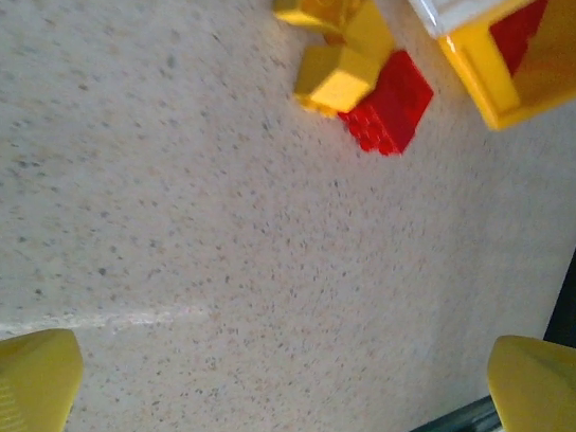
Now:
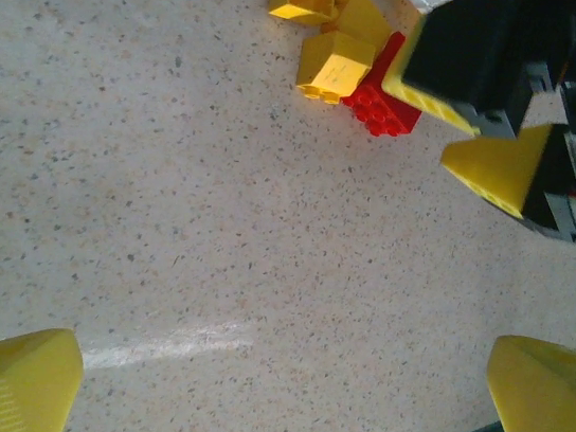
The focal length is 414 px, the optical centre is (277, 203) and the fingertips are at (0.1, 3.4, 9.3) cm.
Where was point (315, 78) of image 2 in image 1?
[314, 91]
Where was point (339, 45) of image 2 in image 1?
[344, 60]
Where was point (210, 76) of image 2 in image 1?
[203, 80]
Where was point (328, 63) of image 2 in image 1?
[330, 77]
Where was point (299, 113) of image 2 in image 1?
[293, 124]
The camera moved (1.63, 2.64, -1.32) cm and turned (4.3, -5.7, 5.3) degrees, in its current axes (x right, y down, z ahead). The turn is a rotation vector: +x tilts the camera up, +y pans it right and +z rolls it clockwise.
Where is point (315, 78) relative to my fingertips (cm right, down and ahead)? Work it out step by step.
Match in image 1: (314, 91)
Lens distortion: small
With the camera's turn undone = (314, 91) rotated by (-4.3, 5.7, -5.3) degrees = (346, 118)
Disparity in y = 118 − 78 = 40 px
Pixels from centre = 118 − 203 = -85 px
Depth = (focal length × move down − pixels from centre × move ahead) ÷ disparity = (414 × 2.64 − (-85) × (-1.32)) ÷ 40 = (1092.96 − 112.2) ÷ 40 = 980.76 ÷ 40 = 24.5 cm
Right of the camera = (x − centre x) × depth ÷ focal length = (315 − 277) × 24.5 ÷ 414 = 2.2 cm
Down from the camera = (y − centre y) × depth ÷ focal length = (78 − 203) × 24.5 ÷ 414 = -7.4 cm
From the fingertips = (right, down, depth) − fingertips = (2.2, -7.4, 24.5) − (0.1, 3.4, 9.3) = (2.1, -10.8, 15.2) cm
Between the fingers? no
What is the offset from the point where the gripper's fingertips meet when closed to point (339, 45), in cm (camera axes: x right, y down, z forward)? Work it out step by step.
Match in image 1: (344, 60)
Lens distortion: small
With the camera's turn undone = (344, 60) rotated by (-4.3, 5.7, -5.3) degrees = (373, 84)
Disparity in y = 84 − 45 = 39 px
Pixels from centre = 84 − 203 = -119 px
Depth = (focal length × move down − pixels from centre × move ahead) ÷ disparity = (414 × 2.64 − (-119) × (-1.32)) ÷ 39 = (1092.96 − 157.08) ÷ 39 = 935.88 ÷ 39 = 24.0 cm
Right of the camera = (x − centre x) × depth ÷ focal length = (339 − 277) × 24.0 ÷ 414 = 3.6 cm
Down from the camera = (y − centre y) × depth ÷ focal length = (45 − 203) × 24.0 ÷ 414 = -9.2 cm
From the fingertips = (right, down, depth) − fingertips = (3.6, -9.2, 24.0) − (0.1, 3.4, 9.3) = (3.5, -12.6, 14.7) cm
Between the fingers? no
